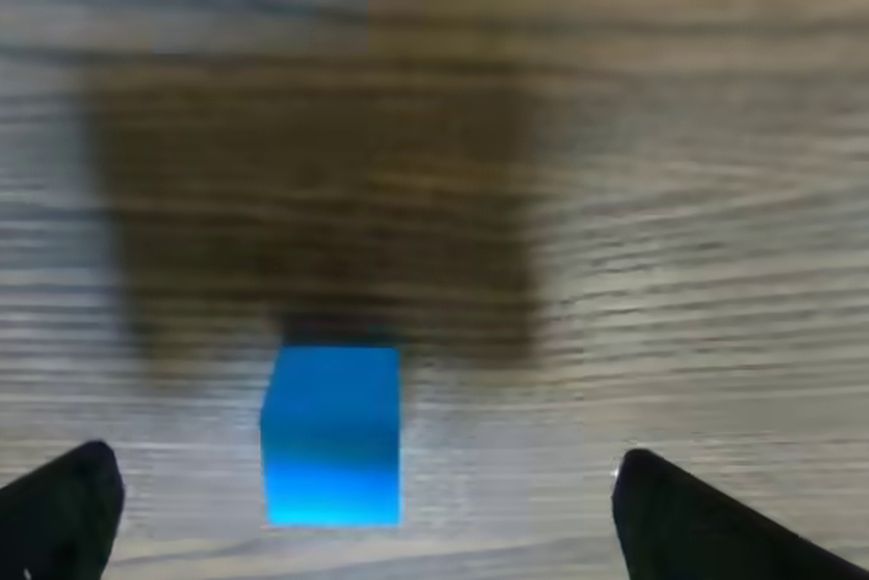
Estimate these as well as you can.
Could you estimate how far the brown wooden table at (671, 253) is from the camera? The brown wooden table at (671, 253) sits about 11.0 centimetres away.
Could you estimate how far the blue cube at (331, 436) is from the camera? The blue cube at (331, 436) sits about 9.9 centimetres away.
How wide should I open the fingers to get around the blue cube at (331, 436)? roughly 2.5 centimetres
For the log: distance between the brown wooden table at (671, 253) and the blue cube at (331, 436)? Around 7.7 centimetres.
